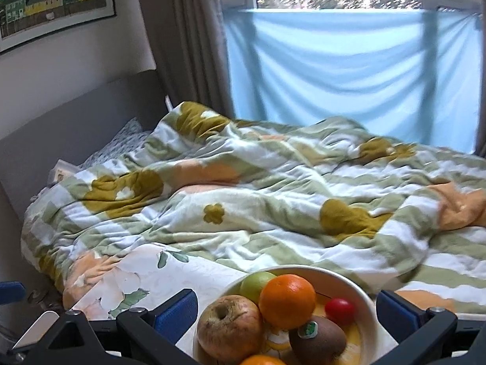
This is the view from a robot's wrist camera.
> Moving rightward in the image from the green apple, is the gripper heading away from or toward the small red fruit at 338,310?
toward
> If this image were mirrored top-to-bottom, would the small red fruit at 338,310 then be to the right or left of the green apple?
right
